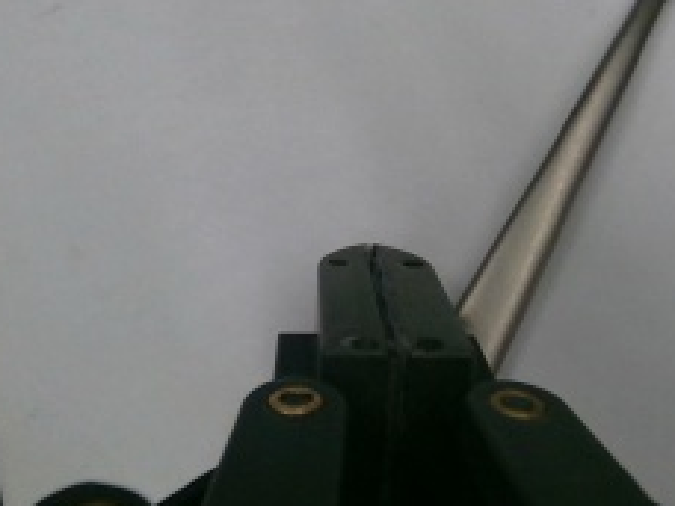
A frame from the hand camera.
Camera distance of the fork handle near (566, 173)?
0.120 metres
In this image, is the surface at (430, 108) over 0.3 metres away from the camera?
no
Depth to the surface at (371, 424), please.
0.078 metres
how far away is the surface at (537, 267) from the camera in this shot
0.114 metres
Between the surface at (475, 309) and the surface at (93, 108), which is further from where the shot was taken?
the surface at (93, 108)
